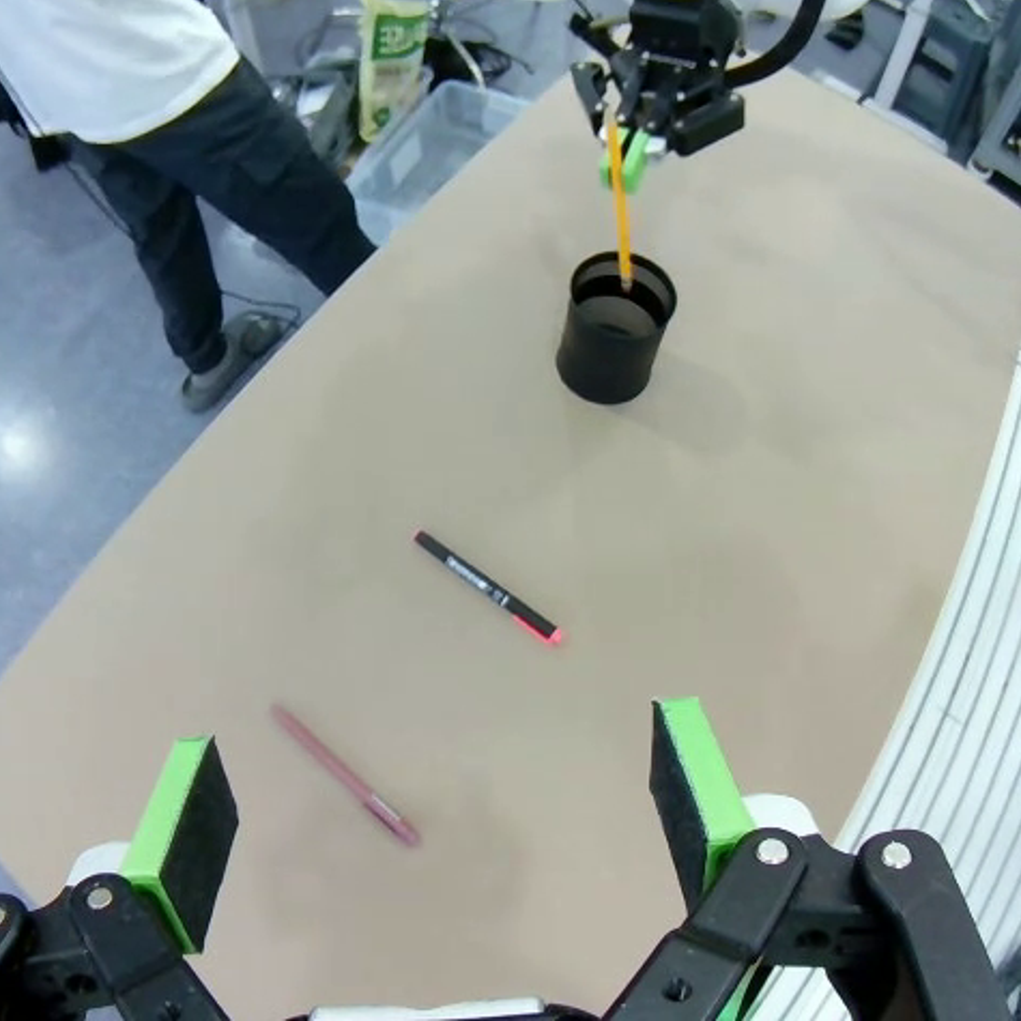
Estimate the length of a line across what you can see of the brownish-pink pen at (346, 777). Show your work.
Actual size ~ 14.3 cm
Edges: (272, 707), (416, 843)
Apparent size = sqrt((416 - 272)**2 + (843 - 707)**2) = 198 px
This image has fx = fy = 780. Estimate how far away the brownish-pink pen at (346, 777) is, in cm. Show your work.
Distance from the camera = focal length * actual size / apparent size = 780 * 14.3 / 198 = 56.3 cm
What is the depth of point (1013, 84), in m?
1.586
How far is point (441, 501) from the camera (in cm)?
61.1
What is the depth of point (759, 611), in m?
0.565
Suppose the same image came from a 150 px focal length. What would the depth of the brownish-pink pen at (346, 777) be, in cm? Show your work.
Distance from the camera = focal length * actual size / apparent size = 150 * 14.3 / 198 = 10.8 cm
